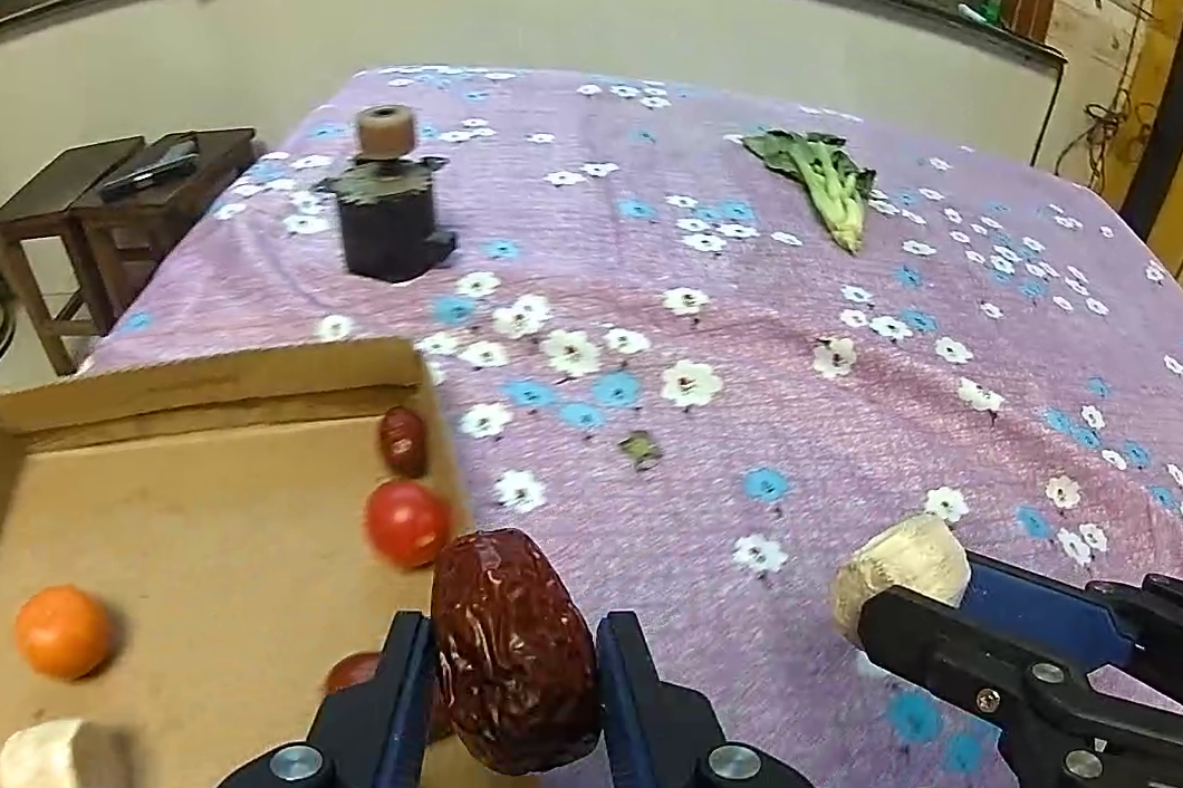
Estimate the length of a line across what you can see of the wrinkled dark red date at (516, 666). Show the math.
True span ≈ 4.4 cm
Edge pixels: (502, 529), (528, 775)
Span in pixels = √((528 − 502)² + (775 − 529)²) = 247 px
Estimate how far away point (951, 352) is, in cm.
35.0
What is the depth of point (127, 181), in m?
1.09
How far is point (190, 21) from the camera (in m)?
1.13
